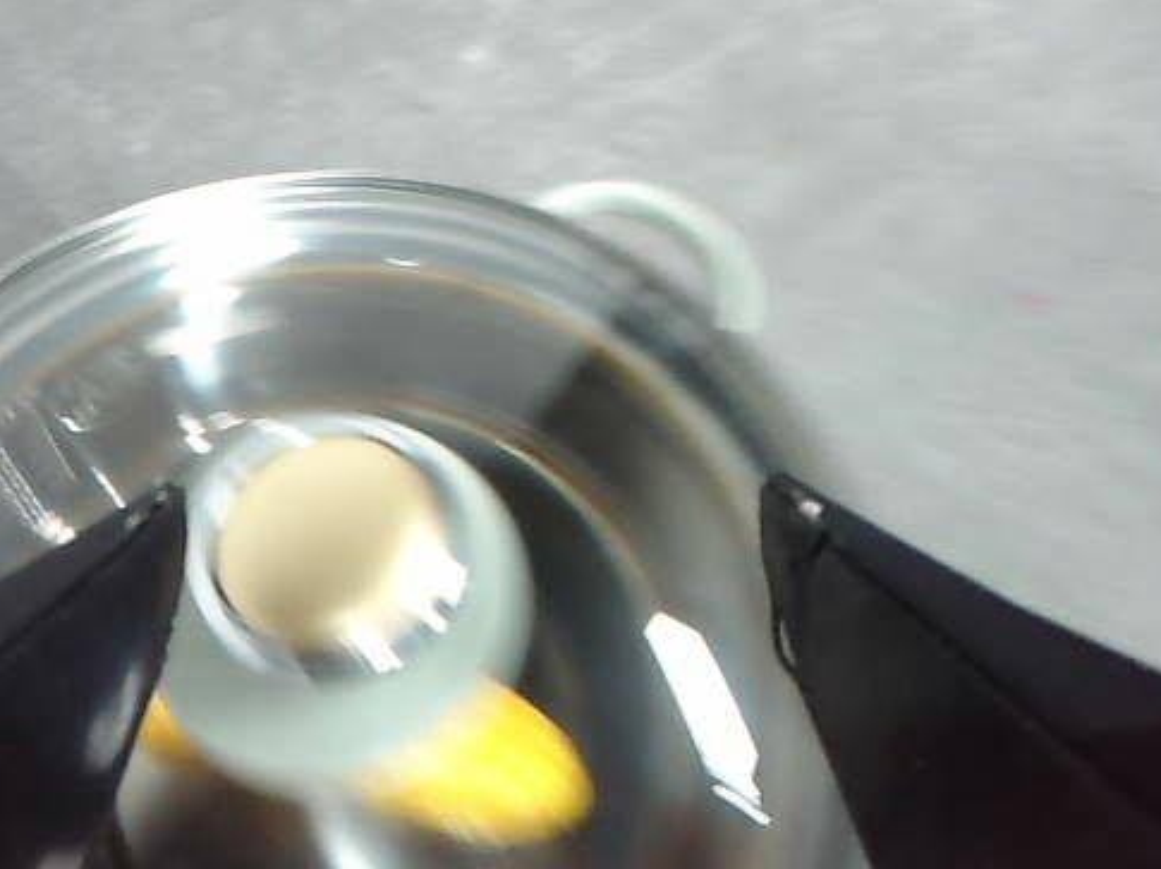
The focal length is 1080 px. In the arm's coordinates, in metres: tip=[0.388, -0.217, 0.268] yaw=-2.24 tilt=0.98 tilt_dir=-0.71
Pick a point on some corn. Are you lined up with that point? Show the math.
Corn: at (494, 774)
Where the gripper would land if lowered straight down: (450, 701)
Offset right in the picture ≈ 0.013 m
Offset up in the picture ≈ 0.006 m, ignoring height (the point only appears below the landing spot because of the viewpoint)
Picture right, in the arm's axes = (cos(yaw), sin(yaw)) = (cos(-2.24), sin(-2.24)) = (-0.620, -0.784)
Picture up, in the arm's axes = (-sin(yaw), cos(yaw)) = (0.784, -0.620)
Move = offset right × picture right + offset up × picture up = 0.013 × (-0.620, -0.784) + 0.006 × (0.784, -0.620) = (-0.003, -0.014) m
Target = tip + move = (0.388, -0.217) + (-0.003, -0.014) = (0.385, -0.231) m
Distance to move = √((-0.003)² + (-0.014)²) = 0.014 m
Lined up (within 0.02 m)? 0.014 < 0.02, so yes
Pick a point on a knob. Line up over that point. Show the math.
Knob: at (341, 594)
Where the gripper would land if lowered straight down: (450, 701)
Offset right in the picture ≈ -0.020 m
Offset up in the picture ≈ 0.011 m
Picture right, in the arm's axes = (cos(yaw), sin(yaw)) = (cos(-2.24), sin(-2.24)) = (-0.620, -0.784)
Picture up, in the arm's axes = (-sin(yaw), cos(yaw)) = (0.784, -0.620)
Move = offset right × picture right + offset up × picture up = -0.020 × (-0.620, -0.784) + 0.011 × (0.784, -0.620) = (0.021, 0.009) m
Target = tip + move = (0.388, -0.217) + (0.021, 0.009) = (0.409, -0.208) m
Distance to move = √(0.021² + 0.009²) = 0.023 m
Lined up to begin with (within 0.02 m)? 0.023 ≥ 0.02, so no
